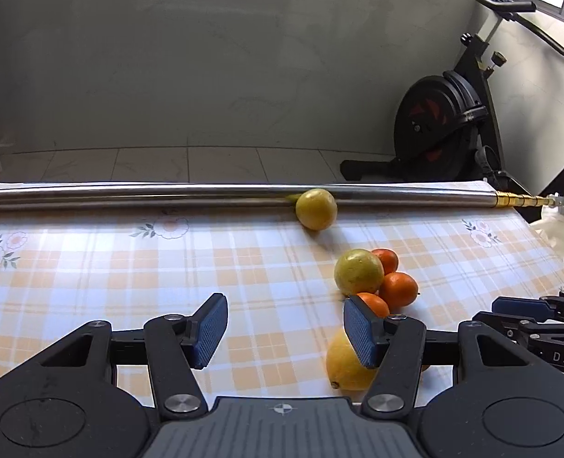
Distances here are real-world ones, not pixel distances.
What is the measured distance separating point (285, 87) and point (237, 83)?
19.6 cm

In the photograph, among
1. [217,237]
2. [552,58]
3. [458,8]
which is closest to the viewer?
[217,237]

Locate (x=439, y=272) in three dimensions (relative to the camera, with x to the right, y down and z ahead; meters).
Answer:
(0.188, 0.053, 0.383)

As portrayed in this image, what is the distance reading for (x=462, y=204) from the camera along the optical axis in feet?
1.636

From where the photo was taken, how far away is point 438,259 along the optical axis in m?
0.399

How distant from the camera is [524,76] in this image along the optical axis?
102.2 cm

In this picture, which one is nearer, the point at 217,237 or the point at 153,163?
the point at 217,237

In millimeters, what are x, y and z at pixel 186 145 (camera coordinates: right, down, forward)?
(-404, -350, 1397)

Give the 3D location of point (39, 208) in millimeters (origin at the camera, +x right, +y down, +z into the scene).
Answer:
(-279, -22, 328)

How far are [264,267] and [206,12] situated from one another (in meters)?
1.100

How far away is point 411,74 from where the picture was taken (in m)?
1.381

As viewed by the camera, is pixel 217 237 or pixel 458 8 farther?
pixel 458 8

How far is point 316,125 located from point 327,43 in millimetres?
377

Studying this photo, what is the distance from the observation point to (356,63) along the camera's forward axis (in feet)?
4.276

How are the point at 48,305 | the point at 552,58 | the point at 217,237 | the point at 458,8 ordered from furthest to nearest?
the point at 458,8 → the point at 552,58 → the point at 217,237 → the point at 48,305

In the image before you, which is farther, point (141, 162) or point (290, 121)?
point (290, 121)

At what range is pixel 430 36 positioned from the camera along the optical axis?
1260mm

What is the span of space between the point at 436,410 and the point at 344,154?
1.592 metres

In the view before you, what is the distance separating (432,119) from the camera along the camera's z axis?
119.0 cm

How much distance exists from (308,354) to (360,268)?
0.301ft

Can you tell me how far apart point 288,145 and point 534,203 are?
111.1 cm

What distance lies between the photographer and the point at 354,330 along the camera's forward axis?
12.5 cm

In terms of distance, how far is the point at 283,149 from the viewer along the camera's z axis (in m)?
1.511
